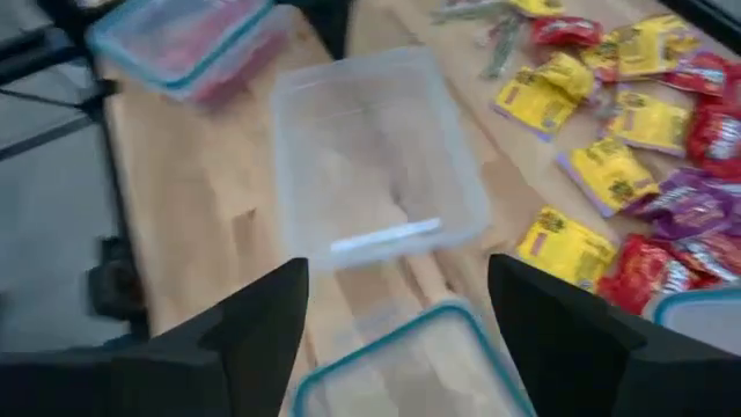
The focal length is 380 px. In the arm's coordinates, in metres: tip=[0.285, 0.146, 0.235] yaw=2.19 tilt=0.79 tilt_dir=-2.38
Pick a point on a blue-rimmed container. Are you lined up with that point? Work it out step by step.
Blue-rimmed container: pixel (404, 359)
Going straight down, the gripper lands at: (422, 343)
Offset right in the image ≈ -0.016 m
Offset up in the image ≈ -0.013 m
Image right, in the arm's axes = (cos(yaw), sin(yaw)) = (cos(2.19), sin(2.19)) = (-0.580, 0.814)
Image up, in the arm's axes = (-sin(yaw), cos(yaw)) = (-0.814, -0.580)
Move = offset right * image right + offset up * image up = -0.016 * (-0.580, 0.814) + (-0.013) * (-0.814, -0.580) = (0.020, -0.005) m
Goal = tip + move = (0.285, 0.146) + (0.020, -0.005) = (0.305, 0.141) m
Distance to move = sqrt(0.020^2 + (-0.005)^2) = 0.021 m
Lined up (within 0.02 m)? 0.021 >= 0.02, so no
